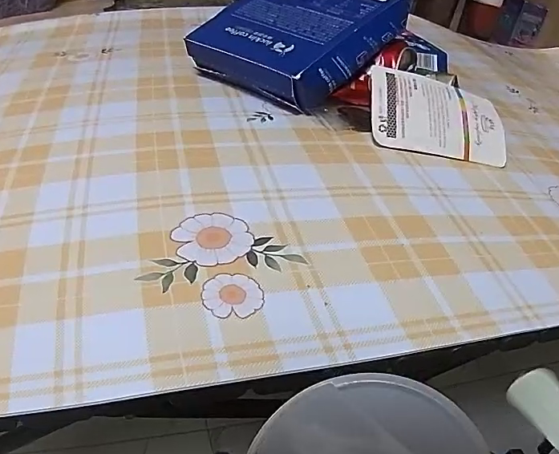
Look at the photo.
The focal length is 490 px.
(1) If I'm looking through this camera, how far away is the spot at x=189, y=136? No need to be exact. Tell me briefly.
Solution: 31 cm.
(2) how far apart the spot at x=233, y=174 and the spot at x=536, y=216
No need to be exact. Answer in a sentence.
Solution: That's roughly 20 cm.
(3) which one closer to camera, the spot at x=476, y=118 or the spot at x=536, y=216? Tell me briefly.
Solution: The spot at x=536, y=216, by the look of it.
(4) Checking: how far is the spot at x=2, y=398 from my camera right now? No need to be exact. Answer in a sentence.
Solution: Its depth is about 15 cm.
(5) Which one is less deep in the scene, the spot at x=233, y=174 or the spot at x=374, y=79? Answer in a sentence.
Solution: The spot at x=233, y=174 is closer.
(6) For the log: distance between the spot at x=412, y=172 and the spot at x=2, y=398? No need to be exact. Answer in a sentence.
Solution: I get 26 cm.
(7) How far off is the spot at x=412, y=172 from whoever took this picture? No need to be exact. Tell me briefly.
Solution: 31 cm from the camera.
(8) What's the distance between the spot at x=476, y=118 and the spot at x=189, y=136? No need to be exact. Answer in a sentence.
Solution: My estimate is 21 cm.
